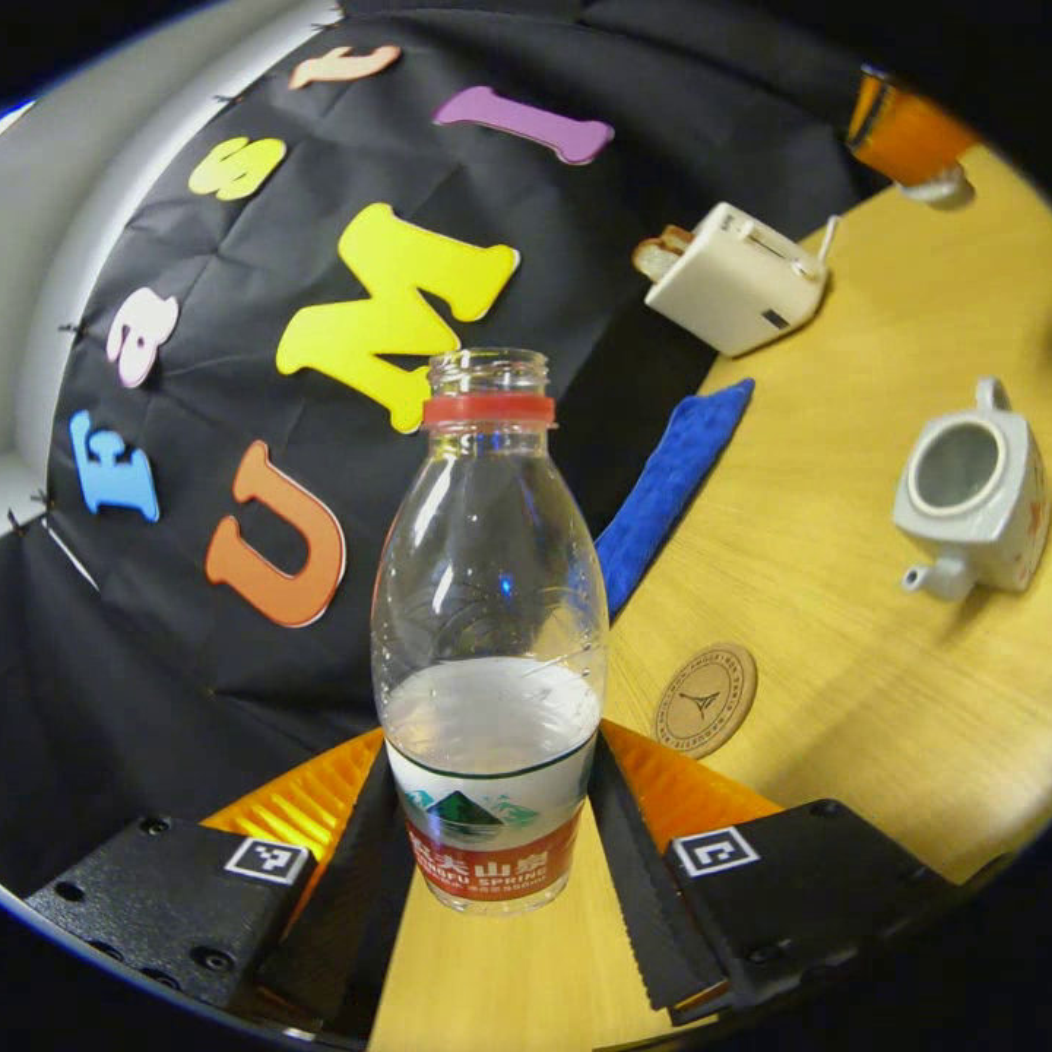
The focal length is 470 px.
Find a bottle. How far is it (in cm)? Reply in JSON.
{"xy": [488, 608], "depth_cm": 9.5}
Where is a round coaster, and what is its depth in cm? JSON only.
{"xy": [703, 725], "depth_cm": 25.0}
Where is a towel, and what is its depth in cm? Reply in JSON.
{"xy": [703, 421], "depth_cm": 50.9}
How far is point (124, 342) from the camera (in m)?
0.64
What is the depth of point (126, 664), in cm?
66.1
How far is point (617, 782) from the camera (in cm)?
10.0
